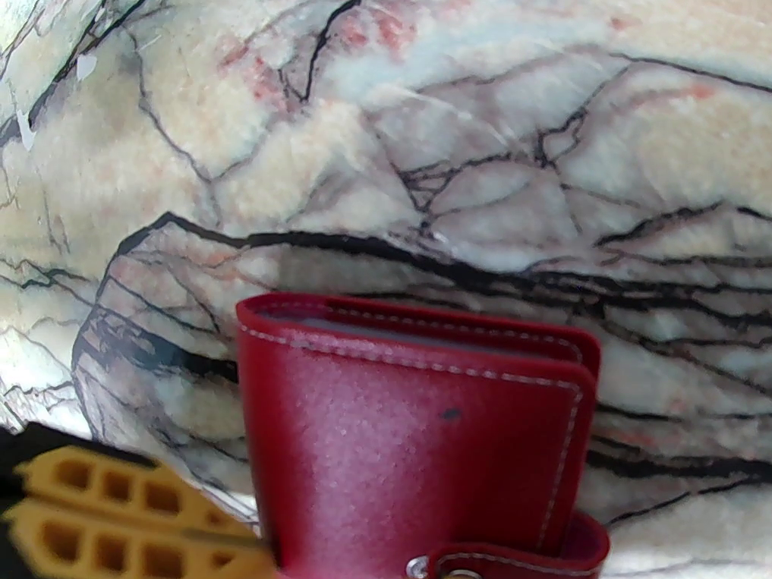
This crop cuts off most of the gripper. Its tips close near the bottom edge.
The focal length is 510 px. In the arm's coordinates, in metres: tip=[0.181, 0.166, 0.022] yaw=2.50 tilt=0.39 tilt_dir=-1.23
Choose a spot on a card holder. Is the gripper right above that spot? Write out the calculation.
Card holder: at (420, 437)
Where the gripper would land: (452, 555)
Error right in the image: about -0.006 m
Error up in the image: about 0.025 m
Image right, in the arm's axes = (cos(yaw), sin(yaw)) = (cos(2.50), sin(2.50)) = (-0.801, 0.598)
Image up, in the arm's axes = (-sin(yaw), cos(yaw)) = (-0.598, -0.801)
Move = error right * image right + error up * image up = -0.006 * (-0.801, 0.598) + 0.025 * (-0.598, -0.801) = (-0.010, -0.024) m
Target = tip + move = (0.181, 0.166) + (-0.010, -0.024) = (0.171, 0.142) m
Length of the move = sqrt((-0.010)^2 + (-0.024)^2) = 0.026 m
Lined up (within 0.02 m)? 0.026 >= 0.02, so no
